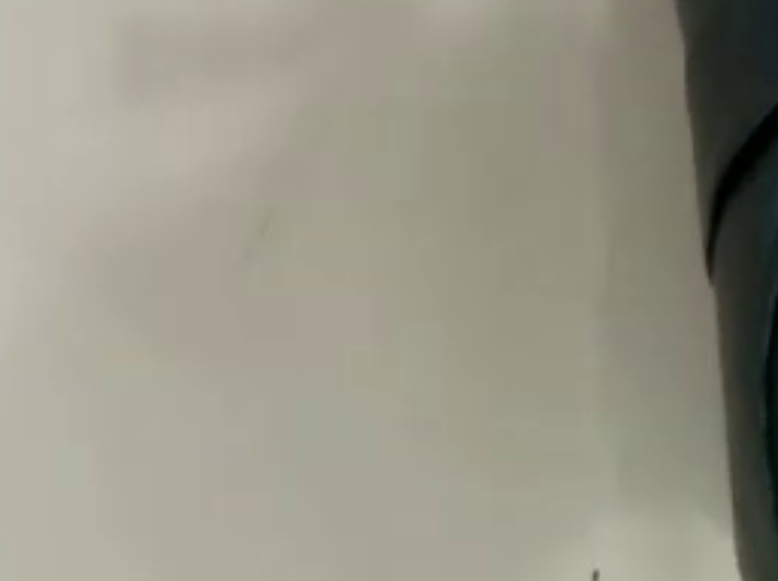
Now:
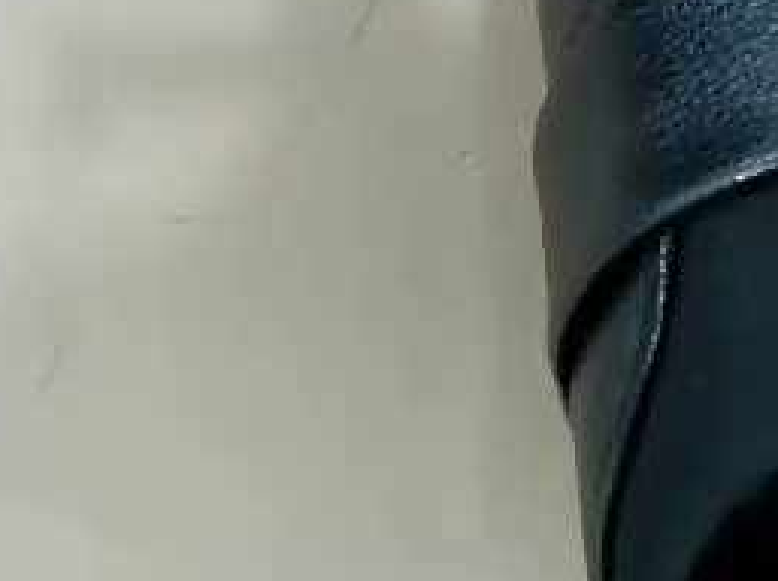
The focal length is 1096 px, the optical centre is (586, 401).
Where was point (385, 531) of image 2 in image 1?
[533, 390]
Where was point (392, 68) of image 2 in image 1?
out of view
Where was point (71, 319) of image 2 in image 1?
[273, 196]
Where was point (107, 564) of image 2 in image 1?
[280, 420]
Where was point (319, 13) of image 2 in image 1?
out of view
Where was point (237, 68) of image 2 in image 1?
out of view
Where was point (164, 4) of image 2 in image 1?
out of view
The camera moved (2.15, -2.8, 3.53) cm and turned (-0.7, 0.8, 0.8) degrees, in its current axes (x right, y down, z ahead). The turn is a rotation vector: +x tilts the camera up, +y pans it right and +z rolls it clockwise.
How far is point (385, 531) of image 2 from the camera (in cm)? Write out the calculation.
Same point in image 1: (533, 390)
Lens distortion: small
With the camera's turn undone = (533, 390) rotated by (0.7, -0.8, -0.8) degrees = (517, 377)
Shift in y = 377 - 531 = -154 px
Pixels from centre = 377 - 401 = -24 px
Depth = (focal length · move down - pixels from centre · move ahead) / shift = (1096 · (-2.8) - (-24) · 3.53) / (-154) = (-3068.8 - (-84.72)) / (-154) = -2984.08 / (-154) = 19.4 cm
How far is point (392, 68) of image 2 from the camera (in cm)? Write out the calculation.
Same point in image 1: out of view, so can't triangulate
Estimated depth ≈ 15.9 cm
